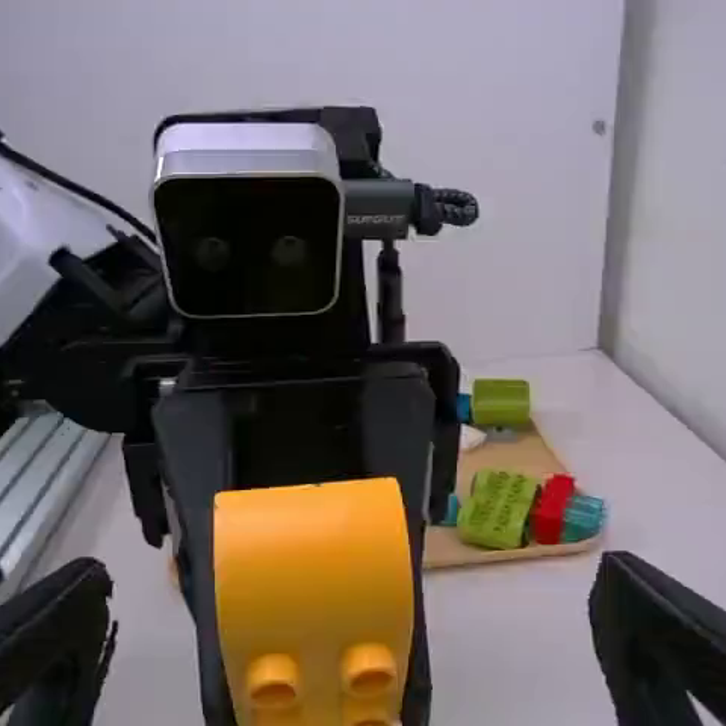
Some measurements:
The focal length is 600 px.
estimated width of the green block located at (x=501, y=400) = 6.3 cm
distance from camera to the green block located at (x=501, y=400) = 66.5 cm
